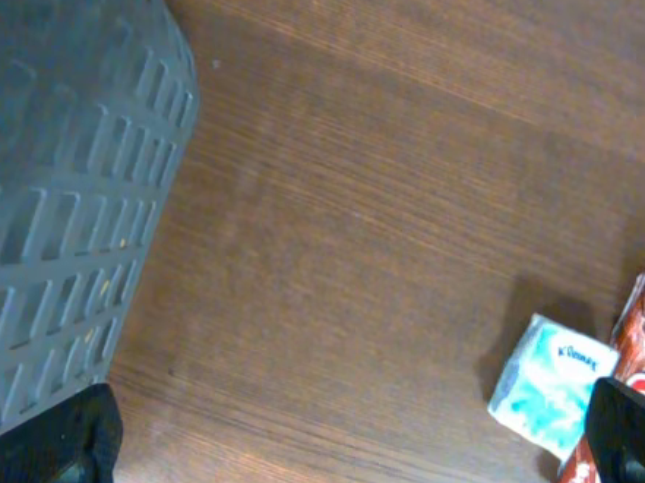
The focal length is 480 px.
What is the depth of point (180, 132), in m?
0.300
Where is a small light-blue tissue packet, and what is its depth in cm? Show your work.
Pixel: (557, 362)
Endpoints: (525, 437), (576, 333)
Span in the image = √((576 − 525)² + (437 − 333)²) = 116 px
Actual span ≈ 7.2 cm
Distance = focal length × actual span / span in the image = 480 × 7.2 / 116 = 29.8 cm
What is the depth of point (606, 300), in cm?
32.4
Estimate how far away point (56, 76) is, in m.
0.153
